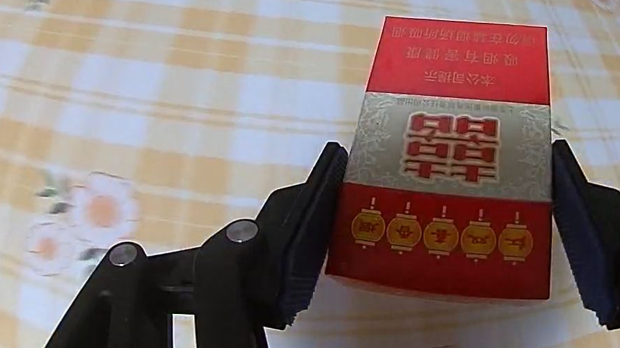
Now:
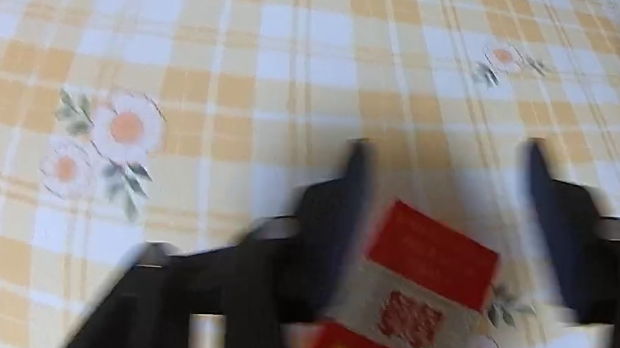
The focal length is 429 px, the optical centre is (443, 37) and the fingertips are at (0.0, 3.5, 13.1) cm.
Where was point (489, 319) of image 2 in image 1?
out of view
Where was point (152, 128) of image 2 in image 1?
[129, 209]
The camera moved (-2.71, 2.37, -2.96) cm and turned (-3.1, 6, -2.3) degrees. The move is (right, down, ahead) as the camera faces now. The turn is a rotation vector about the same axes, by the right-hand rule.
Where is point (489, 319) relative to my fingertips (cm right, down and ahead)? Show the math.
Match in image 1: out of view, so can't triangulate
Depth by eye ≈ 17.3 cm
Right of the camera ≈ 2.2 cm
Down from the camera ≈ 13.6 cm
From the fingertips = (right, down, depth) - fingertips = (2.2, 13.6, 17.3) - (0.0, 3.5, 13.1) = (2.2, 10.1, 4.2) cm
Between the fingers? no
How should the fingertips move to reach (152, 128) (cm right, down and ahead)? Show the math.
Match in image 1: (129, 209)
Lens distortion: too large to triangulate
Depth by eye ≈ 16.4 cm
Right of the camera ≈ -13.7 cm
Down from the camera ≈ 4.3 cm
From the fingertips = (right, down, depth) - fingertips = (-13.7, 4.3, 16.4) - (0.0, 3.5, 13.1) = (-13.7, 0.8, 3.3) cm
Between the fingers? no
